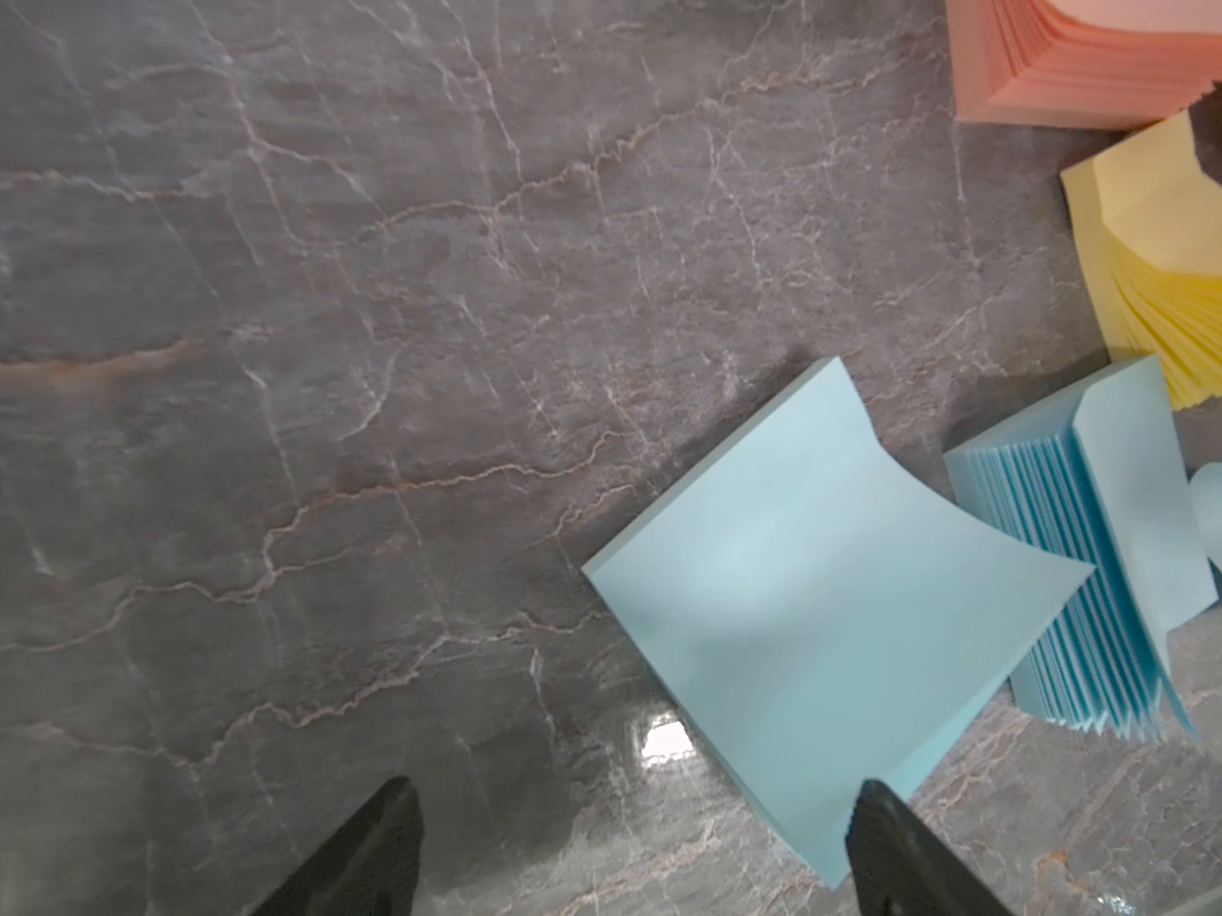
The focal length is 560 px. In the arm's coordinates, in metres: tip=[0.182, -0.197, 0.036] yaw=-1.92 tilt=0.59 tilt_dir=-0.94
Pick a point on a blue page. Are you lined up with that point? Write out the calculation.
Blue page: at (833, 615)
Where the gripper would land: (582, 744)
Gap right in the image ≈ 0.054 m
Gap up in the image ≈ 0.026 m
Image right, in the arm's axes = (cos(yaw), sin(yaw)) = (cos(-1.92), sin(-1.92)) = (-0.342, -0.940)
Image up, in the arm's axes = (-sin(yaw), cos(yaw)) = (0.940, -0.342)
Move = gap right · image right + gap up · image up = 0.054 · (-0.342, -0.940) + 0.026 · (0.940, -0.342) = (0.006, -0.060) m
Target = tip + move = (0.182, -0.197) + (0.006, -0.060) = (0.188, -0.257) m
Length of the move = √(0.006² + (-0.060)²) = 0.060 m
Lined up (within 0.02 m)? 0.060 ≥ 0.02, so no
